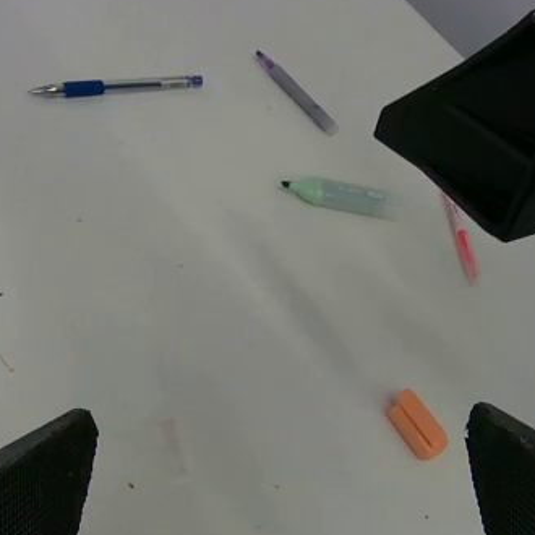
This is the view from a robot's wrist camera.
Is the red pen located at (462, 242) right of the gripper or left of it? right
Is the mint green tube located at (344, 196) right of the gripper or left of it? right
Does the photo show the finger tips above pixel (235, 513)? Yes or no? Yes
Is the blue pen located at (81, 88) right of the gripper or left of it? left
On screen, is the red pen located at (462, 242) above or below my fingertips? Above
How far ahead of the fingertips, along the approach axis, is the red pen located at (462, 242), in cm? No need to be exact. 32
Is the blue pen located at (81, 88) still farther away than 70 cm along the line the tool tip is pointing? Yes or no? No
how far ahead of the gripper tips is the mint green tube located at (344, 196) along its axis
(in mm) 320
